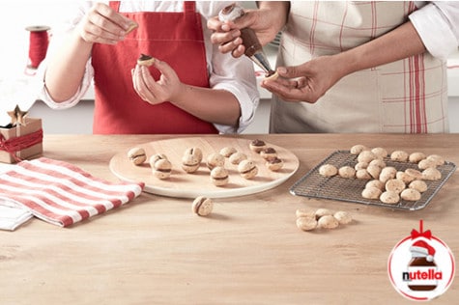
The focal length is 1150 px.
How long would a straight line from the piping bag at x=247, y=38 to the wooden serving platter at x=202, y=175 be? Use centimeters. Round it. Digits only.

37

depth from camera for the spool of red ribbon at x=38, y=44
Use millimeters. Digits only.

3415

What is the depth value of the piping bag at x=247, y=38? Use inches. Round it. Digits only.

92

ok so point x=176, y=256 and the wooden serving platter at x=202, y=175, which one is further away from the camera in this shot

wooden serving platter at x=202, y=175

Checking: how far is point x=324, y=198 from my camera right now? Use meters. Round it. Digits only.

1.95

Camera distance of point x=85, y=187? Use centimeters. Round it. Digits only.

205

